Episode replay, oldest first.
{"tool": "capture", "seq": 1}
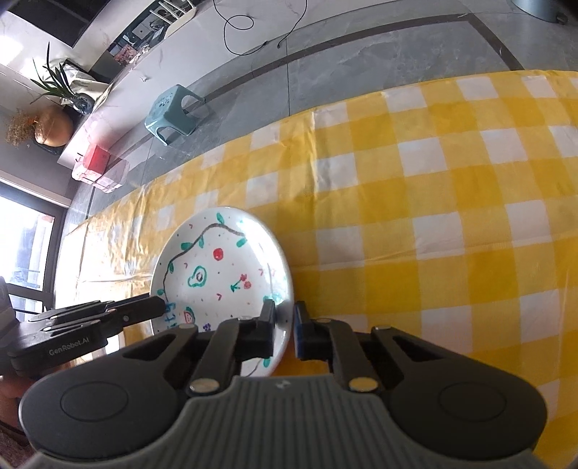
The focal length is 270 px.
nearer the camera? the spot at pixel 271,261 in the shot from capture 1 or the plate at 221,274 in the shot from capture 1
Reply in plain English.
Should be the spot at pixel 271,261 in the shot from capture 1.
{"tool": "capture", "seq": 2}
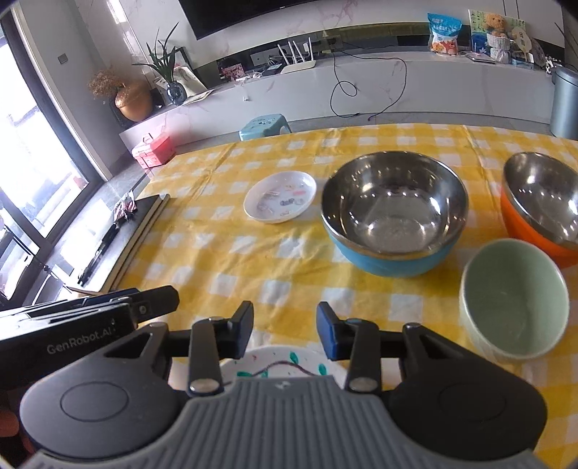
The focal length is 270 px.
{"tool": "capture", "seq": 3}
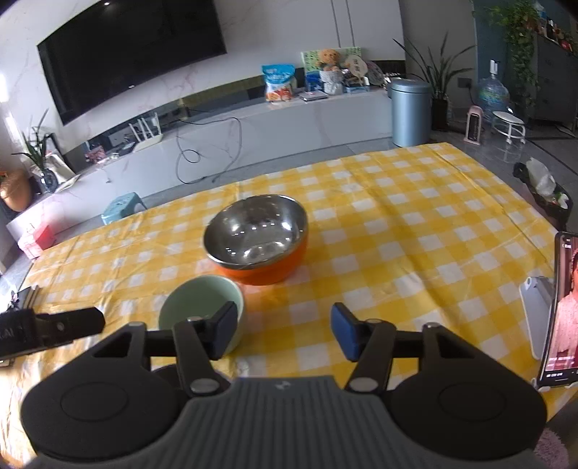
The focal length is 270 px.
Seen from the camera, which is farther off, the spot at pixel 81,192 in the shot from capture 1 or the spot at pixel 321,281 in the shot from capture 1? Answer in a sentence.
It would be the spot at pixel 81,192 in the shot from capture 1.
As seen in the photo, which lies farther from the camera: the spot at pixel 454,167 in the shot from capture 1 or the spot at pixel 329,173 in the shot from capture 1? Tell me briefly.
the spot at pixel 329,173 in the shot from capture 1
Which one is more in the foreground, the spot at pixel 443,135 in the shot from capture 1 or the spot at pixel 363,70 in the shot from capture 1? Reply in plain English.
Going with the spot at pixel 443,135 in the shot from capture 1.
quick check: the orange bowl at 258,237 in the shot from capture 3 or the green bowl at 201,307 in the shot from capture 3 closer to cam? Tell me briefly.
The green bowl, I think.
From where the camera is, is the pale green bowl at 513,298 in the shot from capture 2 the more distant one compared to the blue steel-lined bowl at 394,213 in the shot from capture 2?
nope
